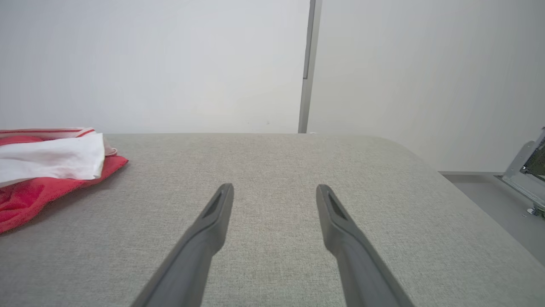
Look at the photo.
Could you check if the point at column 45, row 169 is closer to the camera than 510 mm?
yep
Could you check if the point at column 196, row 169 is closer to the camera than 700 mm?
yep
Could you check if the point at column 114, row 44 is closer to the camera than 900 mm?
yep
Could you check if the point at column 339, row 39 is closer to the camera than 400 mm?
nope
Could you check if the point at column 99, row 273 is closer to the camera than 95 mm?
nope
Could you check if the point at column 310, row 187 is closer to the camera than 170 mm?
nope
